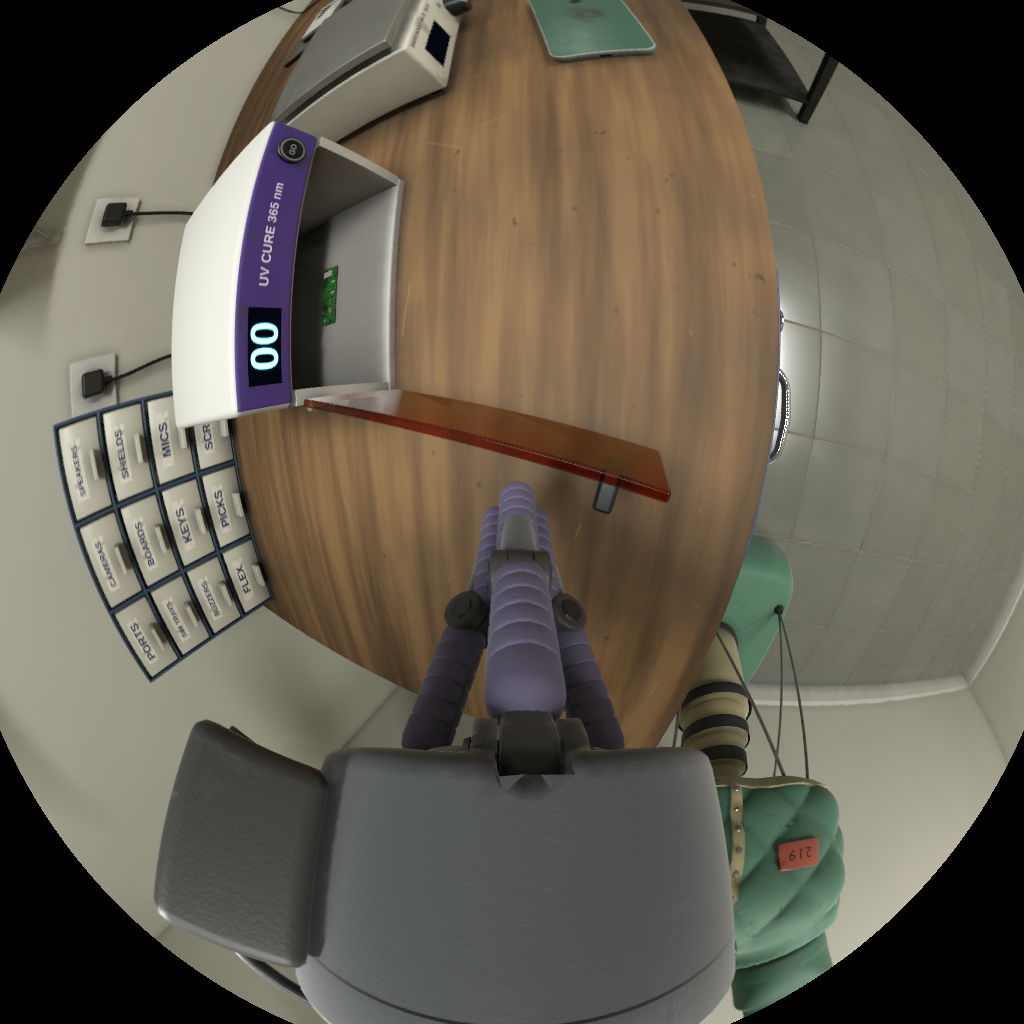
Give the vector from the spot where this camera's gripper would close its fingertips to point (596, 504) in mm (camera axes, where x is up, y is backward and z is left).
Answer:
(8, 9, -30)

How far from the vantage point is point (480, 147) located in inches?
4.66

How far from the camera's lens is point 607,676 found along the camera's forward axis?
215 mm

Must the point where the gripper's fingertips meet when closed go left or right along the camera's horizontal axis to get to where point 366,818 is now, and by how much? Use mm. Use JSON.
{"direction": "left", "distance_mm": 20}

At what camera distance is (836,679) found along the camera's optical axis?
77.4 centimetres

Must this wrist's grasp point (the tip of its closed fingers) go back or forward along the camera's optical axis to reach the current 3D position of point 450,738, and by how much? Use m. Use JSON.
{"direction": "back", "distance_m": 0.056}

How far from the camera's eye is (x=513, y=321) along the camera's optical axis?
158 mm

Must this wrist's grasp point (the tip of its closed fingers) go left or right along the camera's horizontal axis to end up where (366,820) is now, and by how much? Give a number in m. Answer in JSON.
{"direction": "left", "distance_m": 0.020}

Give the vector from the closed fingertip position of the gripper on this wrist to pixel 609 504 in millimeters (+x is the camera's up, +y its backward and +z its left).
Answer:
(8, 11, -34)

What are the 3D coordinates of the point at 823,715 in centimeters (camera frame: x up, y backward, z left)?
(-76.4, -69.5, -116.9)

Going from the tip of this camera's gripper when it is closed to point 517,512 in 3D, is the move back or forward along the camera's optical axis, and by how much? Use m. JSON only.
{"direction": "back", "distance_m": 0.018}

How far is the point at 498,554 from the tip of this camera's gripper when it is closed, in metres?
0.04

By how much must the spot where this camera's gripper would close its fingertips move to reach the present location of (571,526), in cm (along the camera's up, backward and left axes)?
(-0.3, -5.6, -3.2)

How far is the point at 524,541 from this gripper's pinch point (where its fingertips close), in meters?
0.04

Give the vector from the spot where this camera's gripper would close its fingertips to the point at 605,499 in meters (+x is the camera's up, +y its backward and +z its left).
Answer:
(0.010, 0.011, -0.033)

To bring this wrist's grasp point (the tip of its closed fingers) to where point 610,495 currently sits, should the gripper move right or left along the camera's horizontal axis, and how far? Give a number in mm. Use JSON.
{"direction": "right", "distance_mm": 34}

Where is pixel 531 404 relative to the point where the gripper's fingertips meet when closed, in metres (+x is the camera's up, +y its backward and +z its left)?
(0.062, -0.040, -0.009)
